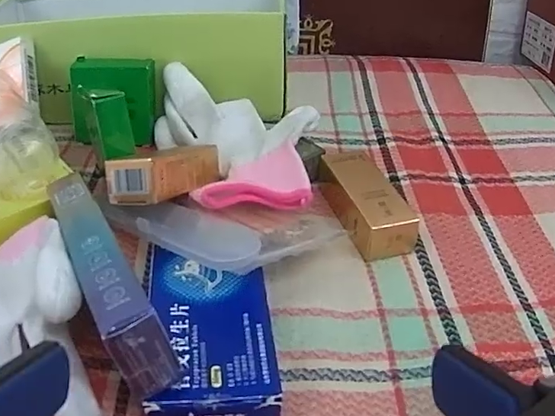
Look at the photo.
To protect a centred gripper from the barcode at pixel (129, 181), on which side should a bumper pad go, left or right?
Left.
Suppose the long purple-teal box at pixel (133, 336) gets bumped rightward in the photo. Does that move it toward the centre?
Yes.
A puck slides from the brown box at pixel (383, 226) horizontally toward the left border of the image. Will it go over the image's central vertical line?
Yes.
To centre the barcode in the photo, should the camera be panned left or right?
Left.
